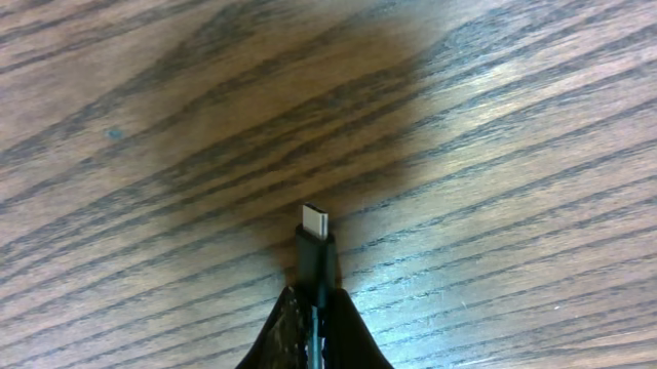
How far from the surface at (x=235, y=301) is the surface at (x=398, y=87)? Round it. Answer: Roughly 8 cm in a straight line.
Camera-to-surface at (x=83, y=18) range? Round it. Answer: It's 7 cm away.
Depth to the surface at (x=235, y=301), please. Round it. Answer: Around 10 cm.
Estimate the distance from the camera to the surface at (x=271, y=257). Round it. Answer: Somewhere near 9 cm.
